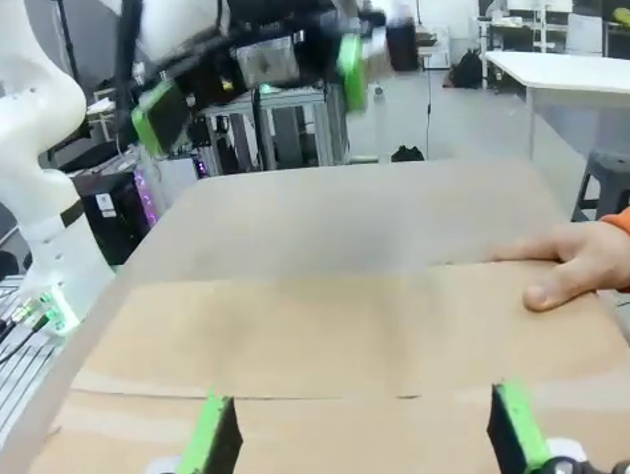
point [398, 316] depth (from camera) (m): 0.301
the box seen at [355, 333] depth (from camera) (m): 0.294
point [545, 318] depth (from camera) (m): 0.275
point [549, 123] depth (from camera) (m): 3.268
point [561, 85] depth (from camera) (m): 1.201
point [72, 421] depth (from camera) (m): 0.252
